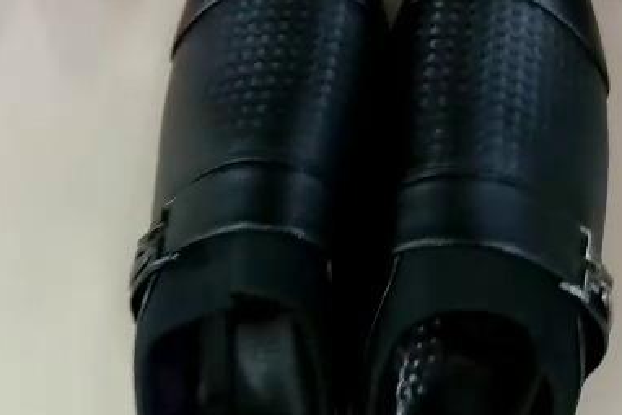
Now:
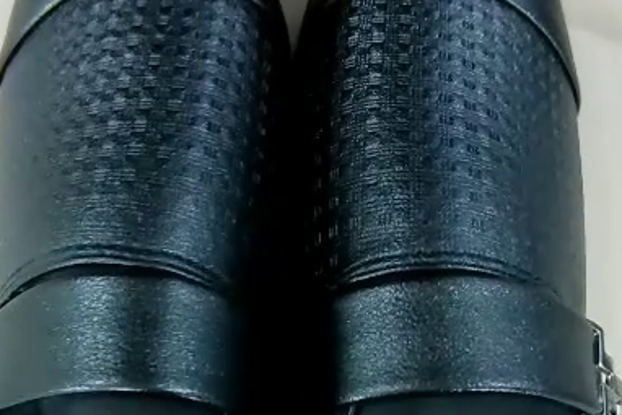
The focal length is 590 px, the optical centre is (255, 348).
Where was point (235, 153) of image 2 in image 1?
[326, 108]
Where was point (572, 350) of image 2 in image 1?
[560, 225]
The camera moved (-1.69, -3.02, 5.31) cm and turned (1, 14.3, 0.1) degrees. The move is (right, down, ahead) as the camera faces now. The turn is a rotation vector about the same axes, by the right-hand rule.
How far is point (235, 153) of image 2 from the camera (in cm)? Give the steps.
In image 1: (326, 108)
Lens distortion: too large to triangulate
Depth: about 11.7 cm
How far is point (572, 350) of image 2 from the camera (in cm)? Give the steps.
In image 1: (560, 225)
Lens distortion: too large to triangulate
Depth: about 10.1 cm
